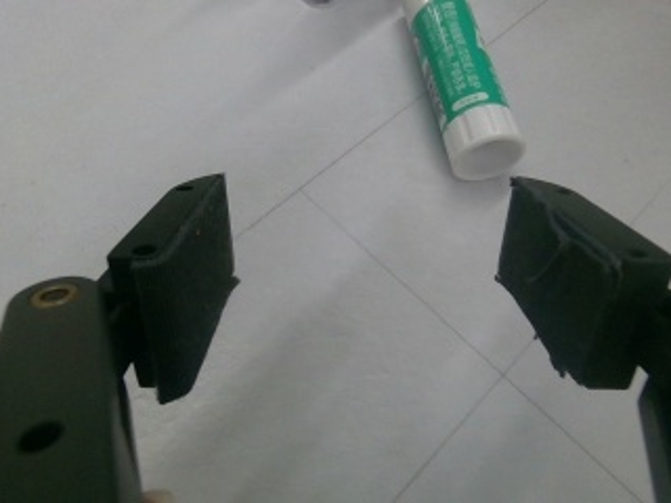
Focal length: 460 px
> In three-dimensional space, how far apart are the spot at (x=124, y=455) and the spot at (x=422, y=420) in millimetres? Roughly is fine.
95 millimetres
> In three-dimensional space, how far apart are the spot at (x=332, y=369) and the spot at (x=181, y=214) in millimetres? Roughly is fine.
72 millimetres
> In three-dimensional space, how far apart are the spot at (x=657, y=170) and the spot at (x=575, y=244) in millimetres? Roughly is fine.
121 millimetres
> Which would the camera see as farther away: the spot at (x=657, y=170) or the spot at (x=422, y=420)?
The spot at (x=657, y=170)
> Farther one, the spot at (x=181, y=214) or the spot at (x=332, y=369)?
The spot at (x=332, y=369)
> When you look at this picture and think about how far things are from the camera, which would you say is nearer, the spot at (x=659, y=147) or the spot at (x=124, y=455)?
The spot at (x=124, y=455)
